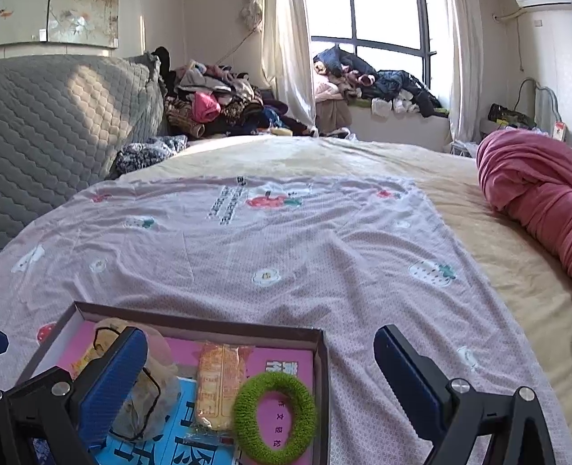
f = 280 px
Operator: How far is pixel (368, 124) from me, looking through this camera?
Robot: Pixel (368, 124) sits about 239.4 cm away.
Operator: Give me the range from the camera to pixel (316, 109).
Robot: It's roughly 225.3 cm from the lens.
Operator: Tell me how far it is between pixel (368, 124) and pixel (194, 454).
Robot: Roughly 268.0 cm in a straight line.
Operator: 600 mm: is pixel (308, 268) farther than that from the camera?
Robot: No.
